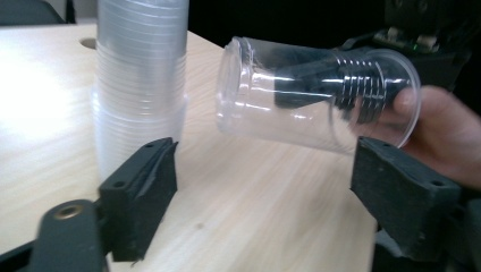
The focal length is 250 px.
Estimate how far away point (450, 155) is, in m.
0.171
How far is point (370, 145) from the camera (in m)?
0.089
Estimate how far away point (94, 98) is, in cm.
17.4
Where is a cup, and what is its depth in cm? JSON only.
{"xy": [306, 96], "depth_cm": 12.9}
